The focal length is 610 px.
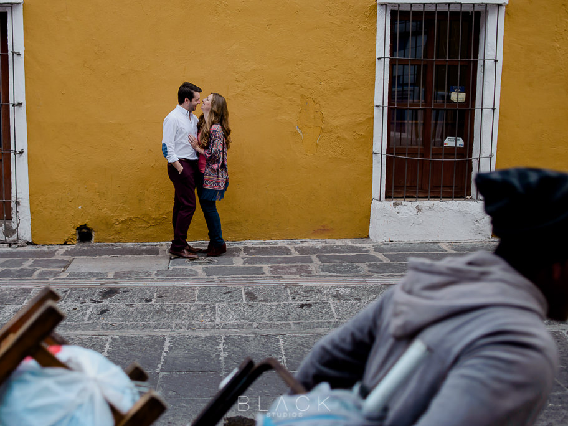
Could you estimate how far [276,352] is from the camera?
419 centimetres

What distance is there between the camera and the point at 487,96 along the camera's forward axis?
710cm

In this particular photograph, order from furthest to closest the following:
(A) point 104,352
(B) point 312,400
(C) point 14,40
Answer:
(C) point 14,40 > (A) point 104,352 > (B) point 312,400

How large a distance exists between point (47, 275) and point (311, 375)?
4.61 meters

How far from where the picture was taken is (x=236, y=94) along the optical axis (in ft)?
22.9

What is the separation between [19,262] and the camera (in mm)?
6179

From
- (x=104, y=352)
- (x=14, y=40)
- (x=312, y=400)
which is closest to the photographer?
(x=312, y=400)

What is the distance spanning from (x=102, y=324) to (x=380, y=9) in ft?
15.3

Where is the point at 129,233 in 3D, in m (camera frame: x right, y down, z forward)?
(-1.81, 0.24, 7.08)

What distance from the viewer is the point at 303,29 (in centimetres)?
697

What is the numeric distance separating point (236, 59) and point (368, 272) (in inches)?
115

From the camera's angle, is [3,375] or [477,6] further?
[477,6]

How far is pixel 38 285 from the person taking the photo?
532cm

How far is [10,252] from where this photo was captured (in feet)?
21.8

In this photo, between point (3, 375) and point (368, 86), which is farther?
point (368, 86)

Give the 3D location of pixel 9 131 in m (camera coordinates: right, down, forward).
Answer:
(-3.15, -0.93, 6.97)

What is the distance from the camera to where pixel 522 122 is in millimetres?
7204

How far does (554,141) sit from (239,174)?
3787mm

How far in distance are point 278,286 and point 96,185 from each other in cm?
282

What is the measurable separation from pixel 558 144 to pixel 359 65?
2.60 meters

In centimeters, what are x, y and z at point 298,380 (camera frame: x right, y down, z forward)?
(4, 47, 170)

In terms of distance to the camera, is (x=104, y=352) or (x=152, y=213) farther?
(x=152, y=213)

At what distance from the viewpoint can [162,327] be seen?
4563mm
